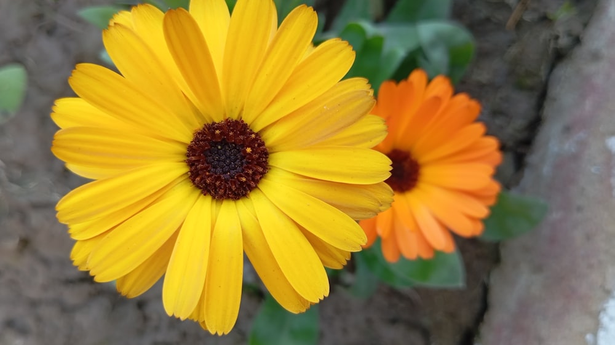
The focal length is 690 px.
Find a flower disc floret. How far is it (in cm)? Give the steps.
Position in the image: (226, 159)
Edge pixels: (190, 168), (266, 149)
Apparent span = √((266 − 190)² + (168 − 149)²) = 78 px
Real span ≈ 1.7 cm
Distance from the camera = focal length × real span / apparent span = 690 × 1.7 / 78 = 15.0 cm
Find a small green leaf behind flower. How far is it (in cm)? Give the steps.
Position in the image: (513, 216)
Edge pixels: (480, 237), (543, 201)
Apparent span = √((543 − 480)² + (237 − 201)²) = 73 px
Real span ≈ 2.0 cm
Distance from the camera = focal length × real span / apparent span = 690 × 2.0 / 73 = 18.9 cm
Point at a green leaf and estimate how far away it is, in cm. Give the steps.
Position in the image: (417, 269)
Edge pixels: (359, 259), (465, 274)
Apparent span = √((465 − 359)² + (274 − 259)²) = 107 px
Real span ≈ 2.9 cm
Distance from the camera = focal length × real span / apparent span = 690 × 2.9 / 107 = 18.7 cm
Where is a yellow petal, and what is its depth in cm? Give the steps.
Position in the image: (224, 272)
Edge pixels: (219, 333), (229, 200)
Apparent span = √((229 − 219)² + (333 − 200)²) = 133 px
Real span ≈ 2.7 cm
Distance from the camera = focal length × real span / apparent span = 690 × 2.7 / 133 = 14.0 cm
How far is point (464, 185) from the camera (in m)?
0.170
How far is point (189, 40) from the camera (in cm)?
12.8
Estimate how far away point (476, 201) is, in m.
0.173
